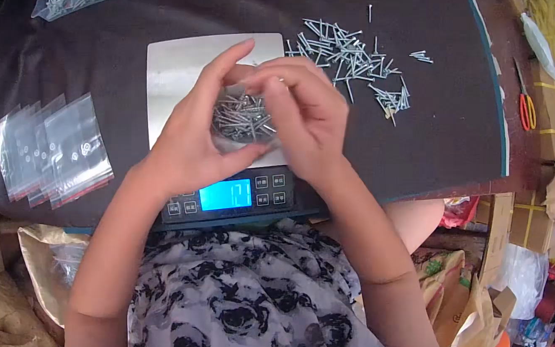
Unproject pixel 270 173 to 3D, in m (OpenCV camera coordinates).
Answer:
(-0.008, 0.000, 0.299)

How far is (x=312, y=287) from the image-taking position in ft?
0.944

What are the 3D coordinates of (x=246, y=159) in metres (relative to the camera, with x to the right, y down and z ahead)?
(-0.027, -0.013, 0.223)

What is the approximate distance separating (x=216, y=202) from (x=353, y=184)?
0.511 ft

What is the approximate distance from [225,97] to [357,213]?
17.5cm

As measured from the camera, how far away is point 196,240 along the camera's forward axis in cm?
36.7

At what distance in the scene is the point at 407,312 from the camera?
0.241m

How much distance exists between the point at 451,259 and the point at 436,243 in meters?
0.081

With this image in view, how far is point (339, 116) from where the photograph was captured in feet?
0.606

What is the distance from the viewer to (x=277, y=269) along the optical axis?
32.8 cm

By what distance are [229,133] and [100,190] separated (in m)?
0.190

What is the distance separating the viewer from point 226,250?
1.192 feet

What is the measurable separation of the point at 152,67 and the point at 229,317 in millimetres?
289

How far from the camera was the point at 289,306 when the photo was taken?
0.272 meters

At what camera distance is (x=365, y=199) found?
0.260 metres

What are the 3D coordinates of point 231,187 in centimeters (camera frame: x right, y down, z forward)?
(-5.3, 1.6, 29.4)

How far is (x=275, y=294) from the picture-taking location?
299 millimetres
